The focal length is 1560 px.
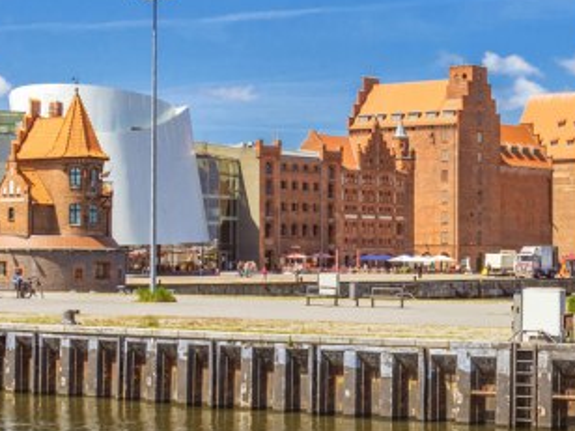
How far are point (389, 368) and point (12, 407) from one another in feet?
43.6

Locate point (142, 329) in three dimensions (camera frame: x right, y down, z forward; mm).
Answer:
(-5216, 4119, 56084)

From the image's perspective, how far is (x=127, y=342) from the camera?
53.9 m

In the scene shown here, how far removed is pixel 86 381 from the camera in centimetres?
5425

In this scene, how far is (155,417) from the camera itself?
4992 cm

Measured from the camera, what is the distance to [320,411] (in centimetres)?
4911

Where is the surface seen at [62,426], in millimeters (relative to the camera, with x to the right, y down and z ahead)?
(-6980, 6572, 48108)

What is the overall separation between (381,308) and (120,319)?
64.4ft

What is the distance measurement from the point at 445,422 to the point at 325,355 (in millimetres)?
4447

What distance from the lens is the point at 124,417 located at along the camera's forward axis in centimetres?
5000

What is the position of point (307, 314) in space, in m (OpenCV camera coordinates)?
(0.83, 4.37, 69.31)

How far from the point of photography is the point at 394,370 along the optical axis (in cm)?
4833

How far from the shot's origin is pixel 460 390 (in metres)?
47.4

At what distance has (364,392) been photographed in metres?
48.9

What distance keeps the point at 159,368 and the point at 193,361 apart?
57.1 inches

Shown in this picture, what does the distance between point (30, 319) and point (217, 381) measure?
45.6ft

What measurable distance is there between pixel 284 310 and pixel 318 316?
5447 millimetres

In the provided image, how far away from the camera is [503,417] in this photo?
46.5 meters
